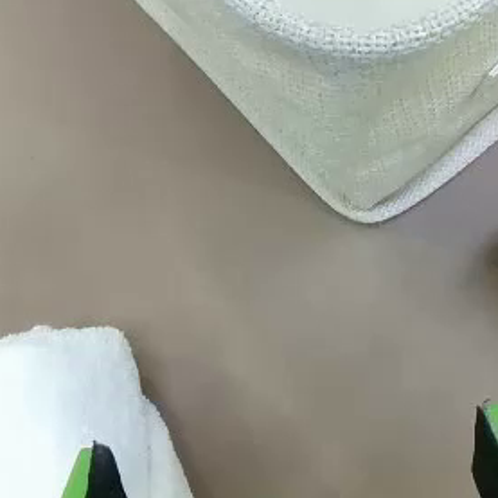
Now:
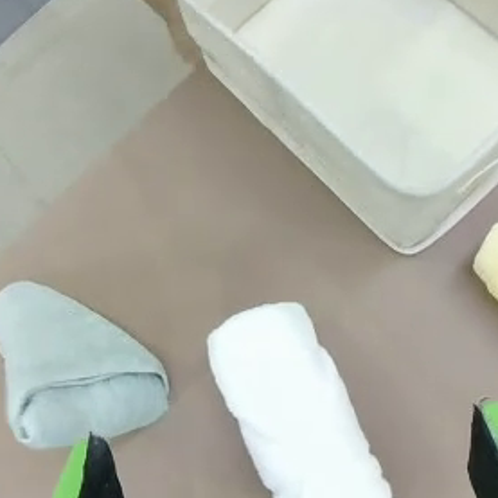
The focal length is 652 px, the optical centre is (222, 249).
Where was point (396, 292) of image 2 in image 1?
[338, 300]
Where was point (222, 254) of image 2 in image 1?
[8, 209]
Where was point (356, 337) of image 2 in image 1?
[249, 390]
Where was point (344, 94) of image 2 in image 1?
out of view
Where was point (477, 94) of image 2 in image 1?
out of view
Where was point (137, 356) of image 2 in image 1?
out of view
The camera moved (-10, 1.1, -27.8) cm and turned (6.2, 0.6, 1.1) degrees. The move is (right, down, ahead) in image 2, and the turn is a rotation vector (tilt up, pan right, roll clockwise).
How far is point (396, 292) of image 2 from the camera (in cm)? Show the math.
Match in image 1: (338, 300)
Lens distortion: small
With the camera's turn undone = (338, 300) rotated by (-6.2, -0.6, -1.1) degrees = (334, 369)
Parallax in y = 369 − 292 = 77 px
Pixels from centre = 369 − 249 = 120 px
Depth = (focal length × move down − pixels from centre × move ahead) / parallax = (652 × 1.1 − 120 × (-27.8)) / 77 = (717.2 − (-3336)) / 77 = 4053.2 / 77 = 52.6 cm
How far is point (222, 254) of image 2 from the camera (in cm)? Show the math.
Match in image 1: (8, 209)
Lens distortion: too large to triangulate
Depth ≈ 56.4 cm
